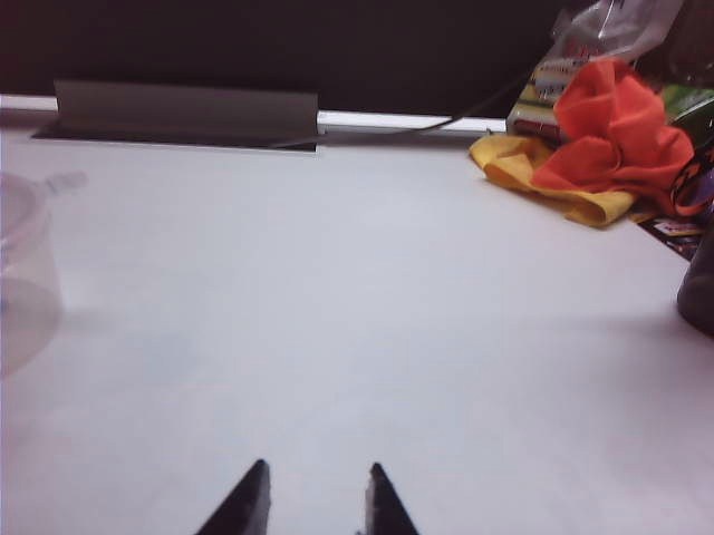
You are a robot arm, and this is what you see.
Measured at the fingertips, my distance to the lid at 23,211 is 30.2 cm.
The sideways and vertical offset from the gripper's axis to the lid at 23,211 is 20.4 cm left and 5.3 cm down.
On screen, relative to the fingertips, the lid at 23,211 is higher.
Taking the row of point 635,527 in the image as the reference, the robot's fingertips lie above it.
